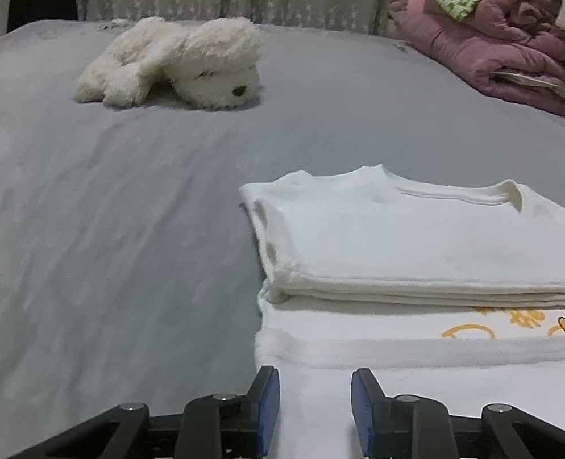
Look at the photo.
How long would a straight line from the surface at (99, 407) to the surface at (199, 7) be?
98.3in.
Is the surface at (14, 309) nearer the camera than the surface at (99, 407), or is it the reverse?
The surface at (99, 407).
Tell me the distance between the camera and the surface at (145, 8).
85.7in.
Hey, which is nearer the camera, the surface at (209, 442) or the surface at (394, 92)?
The surface at (209, 442).
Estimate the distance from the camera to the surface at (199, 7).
86.8in.
